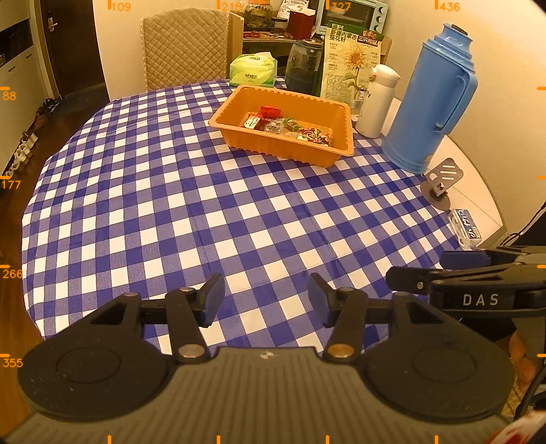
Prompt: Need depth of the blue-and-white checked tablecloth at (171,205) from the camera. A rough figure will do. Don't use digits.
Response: Forty centimetres

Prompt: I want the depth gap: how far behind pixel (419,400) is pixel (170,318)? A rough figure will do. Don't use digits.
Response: Four centimetres

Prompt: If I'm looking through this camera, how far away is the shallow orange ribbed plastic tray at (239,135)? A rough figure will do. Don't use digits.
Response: Forty-six centimetres

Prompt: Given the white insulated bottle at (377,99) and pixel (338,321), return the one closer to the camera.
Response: Pixel (338,321)

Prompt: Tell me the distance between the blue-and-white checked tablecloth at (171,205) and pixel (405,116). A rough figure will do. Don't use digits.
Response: Fifty centimetres

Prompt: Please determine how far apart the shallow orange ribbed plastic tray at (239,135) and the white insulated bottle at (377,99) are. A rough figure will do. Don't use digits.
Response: Thirty-three centimetres

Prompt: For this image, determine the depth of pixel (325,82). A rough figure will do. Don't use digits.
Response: Fifty-seven centimetres

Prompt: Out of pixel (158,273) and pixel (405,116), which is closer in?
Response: Pixel (158,273)

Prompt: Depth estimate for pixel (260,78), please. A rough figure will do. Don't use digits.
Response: Sixty-five centimetres

